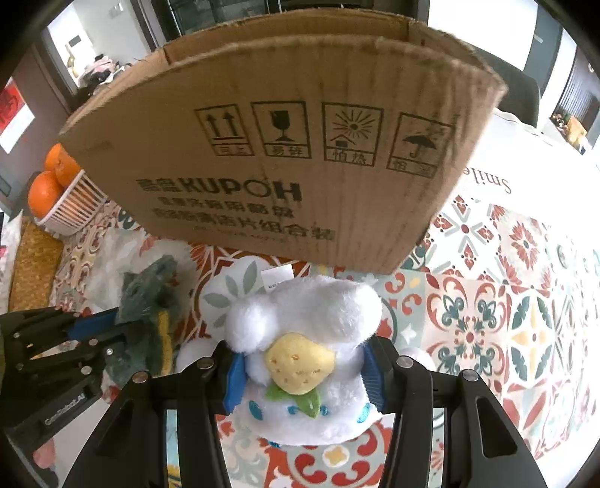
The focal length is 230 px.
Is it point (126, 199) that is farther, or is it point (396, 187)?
point (126, 199)

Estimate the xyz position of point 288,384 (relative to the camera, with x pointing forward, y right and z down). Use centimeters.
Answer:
(8.0, -0.6, 4.9)

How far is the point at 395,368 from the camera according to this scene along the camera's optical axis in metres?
0.071

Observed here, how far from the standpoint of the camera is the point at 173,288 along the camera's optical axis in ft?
0.597

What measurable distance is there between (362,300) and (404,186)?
0.043 meters

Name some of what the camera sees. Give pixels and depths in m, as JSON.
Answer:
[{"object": "patterned table", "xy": [488, 319], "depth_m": 0.143}, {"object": "cardboard box", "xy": [285, 150], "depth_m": 0.071}, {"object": "white plush toy", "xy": [304, 338], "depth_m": 0.083}]

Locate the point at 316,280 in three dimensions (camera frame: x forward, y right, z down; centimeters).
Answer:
(9.3, 0.5, 0.9)

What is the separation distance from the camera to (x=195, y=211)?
0.130 metres

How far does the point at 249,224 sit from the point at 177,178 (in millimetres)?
50

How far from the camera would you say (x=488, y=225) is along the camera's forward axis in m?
0.175

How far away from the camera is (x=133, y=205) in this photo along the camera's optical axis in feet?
0.453

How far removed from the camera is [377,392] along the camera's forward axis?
70 mm

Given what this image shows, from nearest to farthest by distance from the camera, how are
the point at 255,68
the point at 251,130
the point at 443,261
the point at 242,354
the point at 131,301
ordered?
the point at 255,68
the point at 251,130
the point at 242,354
the point at 131,301
the point at 443,261

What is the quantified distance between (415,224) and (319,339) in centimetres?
6.3

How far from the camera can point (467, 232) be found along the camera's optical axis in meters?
0.175

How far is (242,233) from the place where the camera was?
14.6cm

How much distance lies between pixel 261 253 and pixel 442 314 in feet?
0.498

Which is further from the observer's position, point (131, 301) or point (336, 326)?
point (131, 301)
